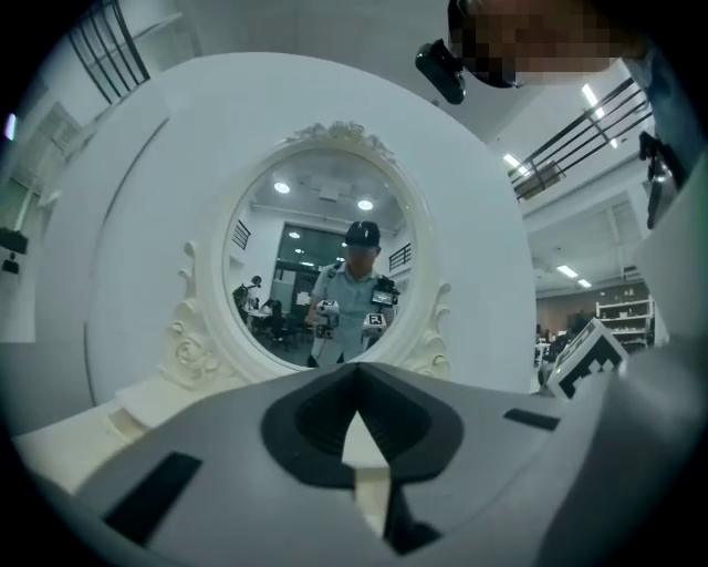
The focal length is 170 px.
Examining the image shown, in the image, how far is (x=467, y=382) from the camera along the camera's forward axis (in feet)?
1.172

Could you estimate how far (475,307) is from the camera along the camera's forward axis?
0.397 meters

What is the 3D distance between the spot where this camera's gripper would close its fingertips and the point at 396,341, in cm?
22.6

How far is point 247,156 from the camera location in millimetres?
317

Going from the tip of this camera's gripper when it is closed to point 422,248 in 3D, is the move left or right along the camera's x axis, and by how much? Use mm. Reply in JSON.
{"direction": "right", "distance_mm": 154}

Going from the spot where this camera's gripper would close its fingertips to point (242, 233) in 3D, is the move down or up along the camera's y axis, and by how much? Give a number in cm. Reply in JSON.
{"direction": "up", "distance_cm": 16.5}

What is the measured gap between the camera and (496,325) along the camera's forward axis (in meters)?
0.412

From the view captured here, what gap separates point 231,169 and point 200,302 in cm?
31.9

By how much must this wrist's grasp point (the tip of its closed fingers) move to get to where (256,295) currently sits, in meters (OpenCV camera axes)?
(-0.216, -0.026, 0.210)

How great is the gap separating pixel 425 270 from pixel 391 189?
0.792 ft

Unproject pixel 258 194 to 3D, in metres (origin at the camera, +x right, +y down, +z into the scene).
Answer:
(-0.236, -0.215, 0.345)

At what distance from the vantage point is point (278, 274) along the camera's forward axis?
13.53 inches

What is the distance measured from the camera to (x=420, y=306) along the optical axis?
33.8 cm

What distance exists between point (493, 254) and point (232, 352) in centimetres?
74.5

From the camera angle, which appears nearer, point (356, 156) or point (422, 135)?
point (356, 156)

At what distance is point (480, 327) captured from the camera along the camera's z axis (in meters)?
0.393

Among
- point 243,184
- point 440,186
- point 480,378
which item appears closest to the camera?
point 243,184

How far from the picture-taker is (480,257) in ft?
1.419

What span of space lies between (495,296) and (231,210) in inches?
29.34

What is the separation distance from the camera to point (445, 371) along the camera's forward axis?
328mm

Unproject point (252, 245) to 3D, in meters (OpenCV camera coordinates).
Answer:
(-0.228, -0.083, 0.334)

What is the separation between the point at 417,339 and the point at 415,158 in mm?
521

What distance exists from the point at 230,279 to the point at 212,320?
9.4 cm

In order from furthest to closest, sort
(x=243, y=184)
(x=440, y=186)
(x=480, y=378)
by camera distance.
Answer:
1. (x=440, y=186)
2. (x=480, y=378)
3. (x=243, y=184)

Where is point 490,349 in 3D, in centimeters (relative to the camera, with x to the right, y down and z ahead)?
(40.1, 19.9, 39.3)

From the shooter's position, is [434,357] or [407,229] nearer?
[434,357]
